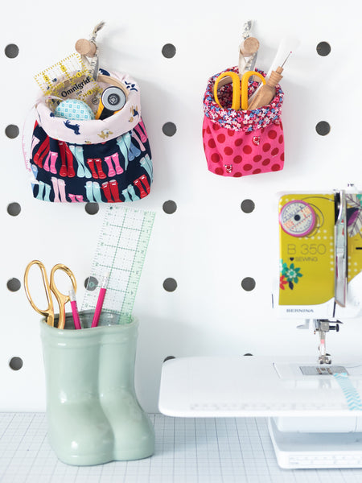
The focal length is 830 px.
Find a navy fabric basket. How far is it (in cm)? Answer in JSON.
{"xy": [91, 154], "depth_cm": 111.4}
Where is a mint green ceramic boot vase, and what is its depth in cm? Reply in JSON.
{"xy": [94, 391], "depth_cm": 108.1}
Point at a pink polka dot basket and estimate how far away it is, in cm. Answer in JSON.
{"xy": [242, 133], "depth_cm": 109.7}
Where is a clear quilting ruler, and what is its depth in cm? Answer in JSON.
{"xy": [119, 259], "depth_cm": 117.4}
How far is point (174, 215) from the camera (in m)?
1.189
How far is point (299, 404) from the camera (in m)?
0.954
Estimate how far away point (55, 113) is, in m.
1.101
